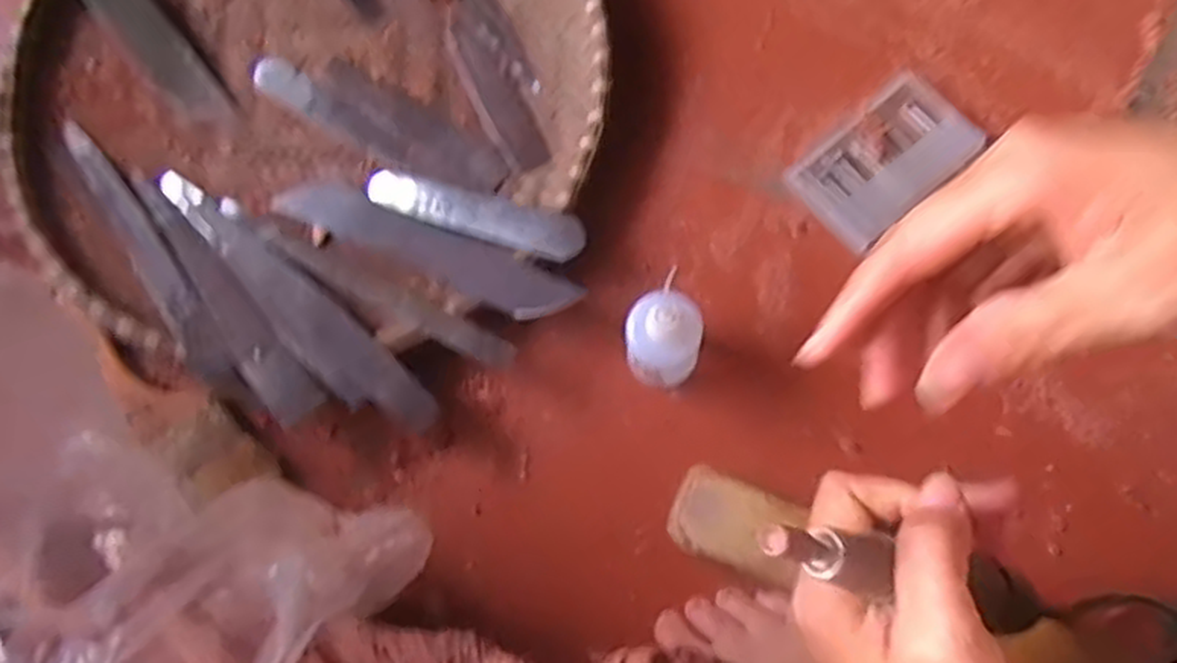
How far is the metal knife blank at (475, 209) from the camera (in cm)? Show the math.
Opposite edges: (365, 187), (586, 245)
Physical size ≈ 12.4 cm
Size in the image = √((586 − 365)² + (245 − 187)²) = 228 px
Focal length ≈ 870 px
Depth = focal length × physical size / size in the image = 870 × 12.4 / 228 = 47.3 cm
